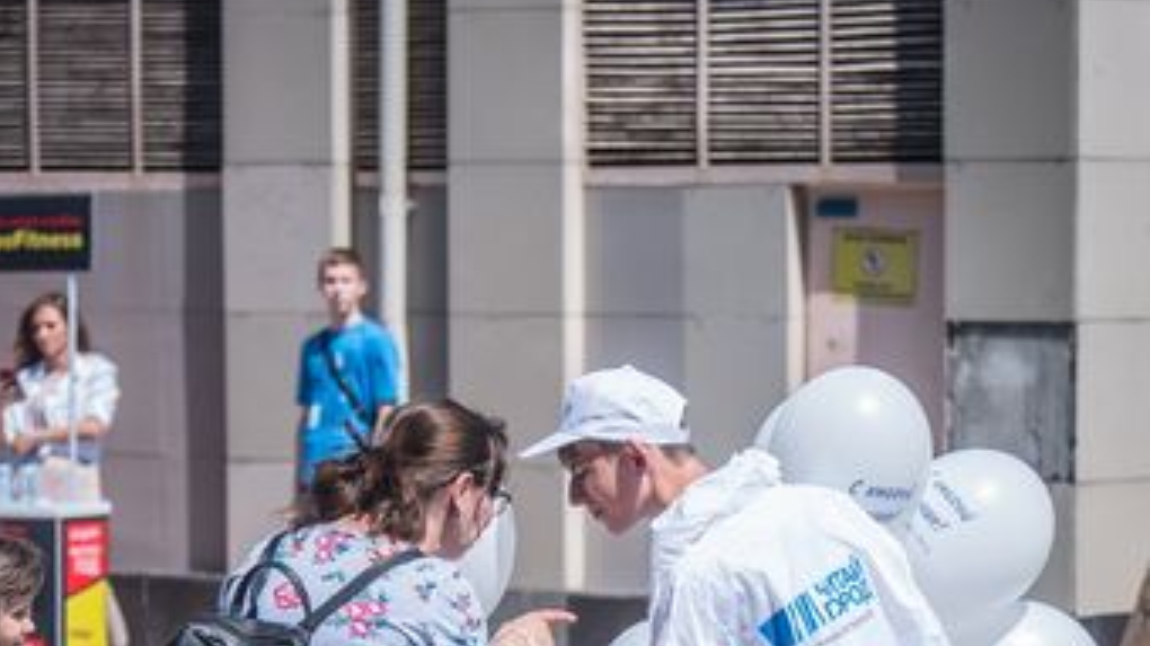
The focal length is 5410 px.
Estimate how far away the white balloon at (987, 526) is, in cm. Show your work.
Opposite edges: (975, 448), (975, 618)
Real size ≈ 32.8 cm
Size in pixels = 618 - 448 = 170 px
Distance from the camera = focal length · real size / size in pixels = 5410 · 32.8 / 170 = 1043.8 cm
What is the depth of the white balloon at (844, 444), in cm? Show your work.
Opposite edges: (771, 412), (927, 480)
Real size ≈ 31.7 cm
Size in pixels = √((927 - 771)² + (480 - 412)²) = 170 px
Distance from the camera = focal length · real size / size in pixels = 5410 · 31.7 / 170 = 1008.8 cm
